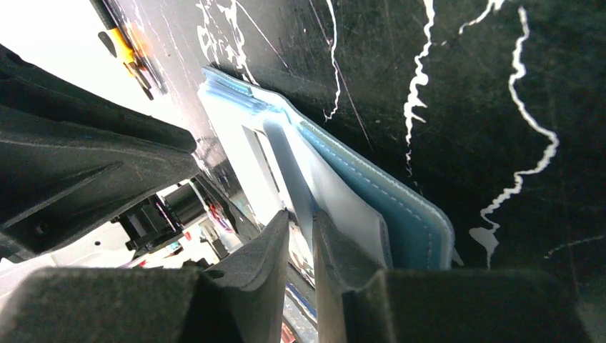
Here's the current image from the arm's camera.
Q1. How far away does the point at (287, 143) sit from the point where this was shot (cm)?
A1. 12.5 cm

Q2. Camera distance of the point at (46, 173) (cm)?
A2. 12.9 cm

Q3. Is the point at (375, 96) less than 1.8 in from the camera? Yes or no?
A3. no

